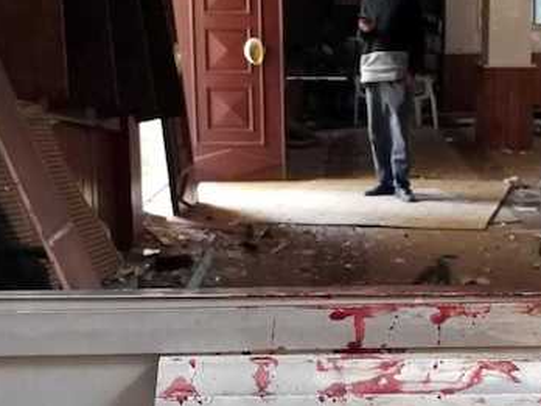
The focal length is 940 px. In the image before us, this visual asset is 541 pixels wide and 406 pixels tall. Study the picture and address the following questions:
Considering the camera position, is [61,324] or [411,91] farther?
[411,91]

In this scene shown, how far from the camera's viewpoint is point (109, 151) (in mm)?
4570

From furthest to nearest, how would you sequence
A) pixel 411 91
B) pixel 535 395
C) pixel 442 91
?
1. pixel 442 91
2. pixel 411 91
3. pixel 535 395

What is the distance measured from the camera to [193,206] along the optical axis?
19.2 feet

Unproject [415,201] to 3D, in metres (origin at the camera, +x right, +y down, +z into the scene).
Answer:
(0.91, -0.01, 5.84)

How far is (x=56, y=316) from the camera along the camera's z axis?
1.13 meters

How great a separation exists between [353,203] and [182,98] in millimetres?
1311

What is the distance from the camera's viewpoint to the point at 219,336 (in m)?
1.13

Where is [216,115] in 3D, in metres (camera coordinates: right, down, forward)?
(-0.37, -0.62, 6.68)

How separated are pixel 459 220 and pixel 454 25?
22.1 ft

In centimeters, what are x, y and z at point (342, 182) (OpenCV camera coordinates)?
(52, -14, 667)

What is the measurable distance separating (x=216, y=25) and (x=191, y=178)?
1.24 meters

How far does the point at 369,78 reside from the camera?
582cm

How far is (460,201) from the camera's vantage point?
5785 millimetres

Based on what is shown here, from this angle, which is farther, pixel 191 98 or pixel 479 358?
pixel 191 98

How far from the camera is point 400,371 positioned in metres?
1.08

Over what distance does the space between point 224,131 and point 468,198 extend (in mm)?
1840

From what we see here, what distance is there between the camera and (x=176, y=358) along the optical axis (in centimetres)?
112

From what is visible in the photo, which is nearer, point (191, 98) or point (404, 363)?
point (404, 363)

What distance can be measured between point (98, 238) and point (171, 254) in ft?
4.83

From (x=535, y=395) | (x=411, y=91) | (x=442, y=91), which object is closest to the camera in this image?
(x=535, y=395)

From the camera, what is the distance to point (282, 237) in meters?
4.97

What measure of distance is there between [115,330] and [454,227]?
4.09 m
